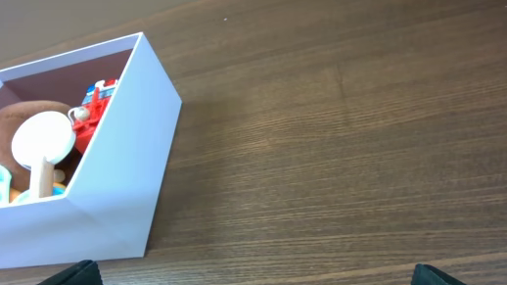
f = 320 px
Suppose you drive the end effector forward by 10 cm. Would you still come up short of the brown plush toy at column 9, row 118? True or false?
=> true
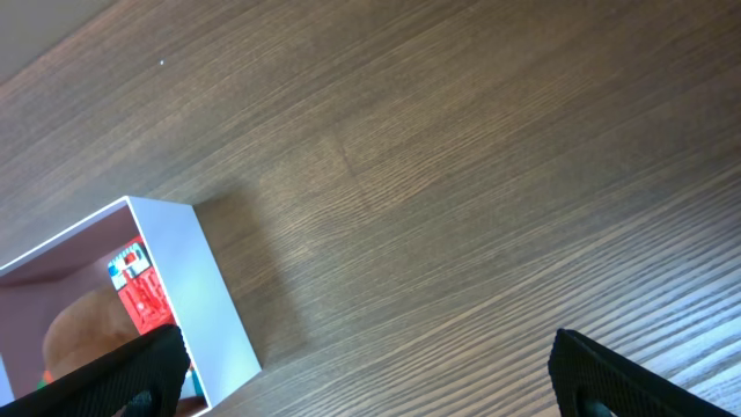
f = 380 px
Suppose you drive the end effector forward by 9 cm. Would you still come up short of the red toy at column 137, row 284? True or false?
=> true
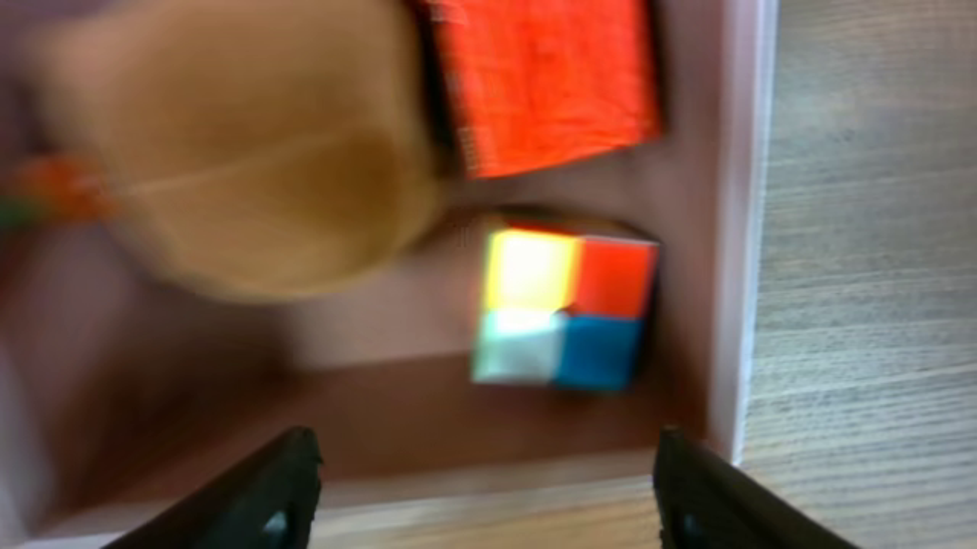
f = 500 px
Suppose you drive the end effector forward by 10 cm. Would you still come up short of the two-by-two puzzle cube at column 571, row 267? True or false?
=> false
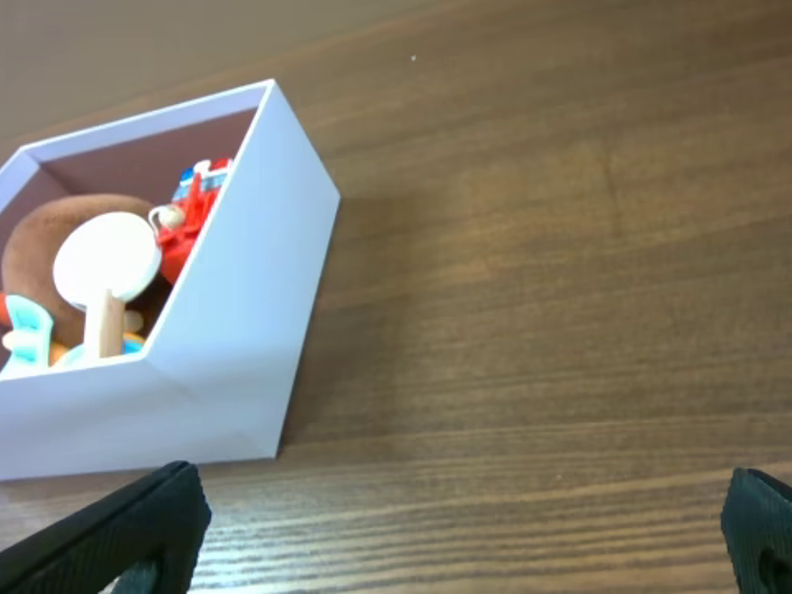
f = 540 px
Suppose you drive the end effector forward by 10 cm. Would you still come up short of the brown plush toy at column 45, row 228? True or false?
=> true
